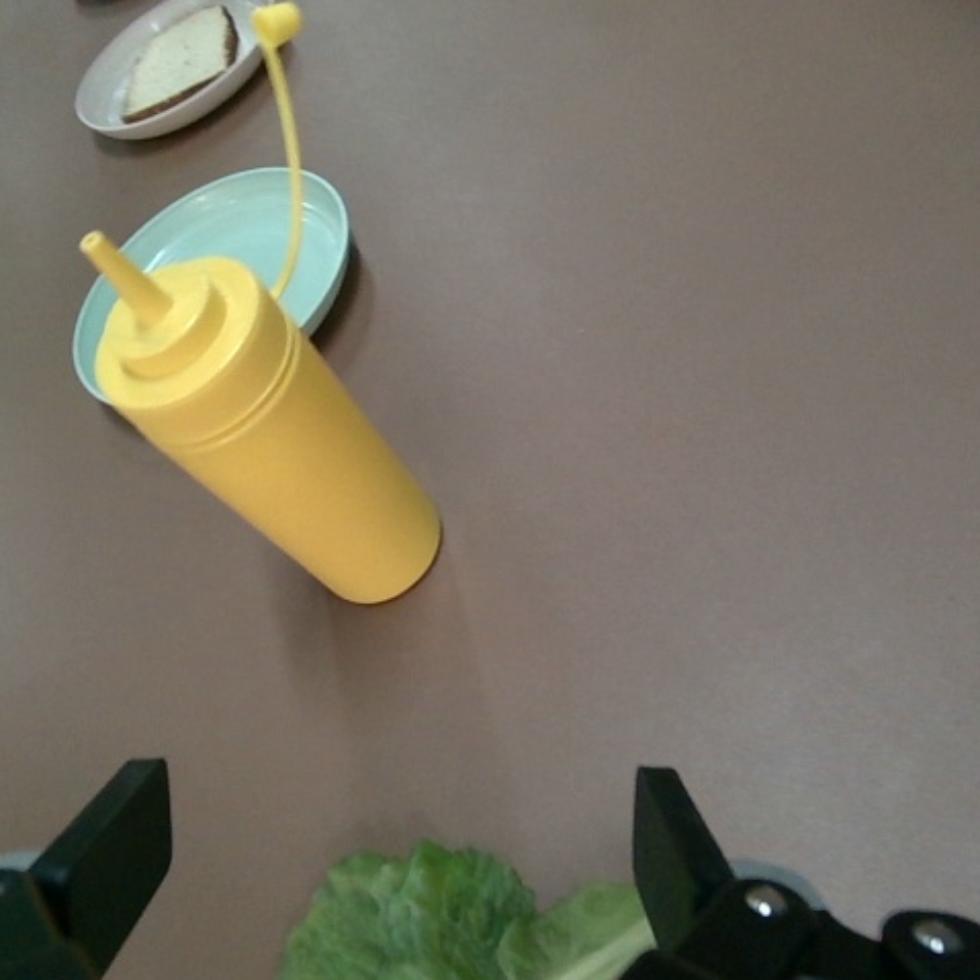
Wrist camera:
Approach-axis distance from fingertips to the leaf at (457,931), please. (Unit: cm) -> 10.3 cm along the approach axis.
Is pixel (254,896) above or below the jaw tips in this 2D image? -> Pixel (254,896) appears below the jaw tips in the 2D image.
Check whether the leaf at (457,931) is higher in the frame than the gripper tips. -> No.
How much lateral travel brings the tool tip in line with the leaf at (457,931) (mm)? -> It's 10 mm right.
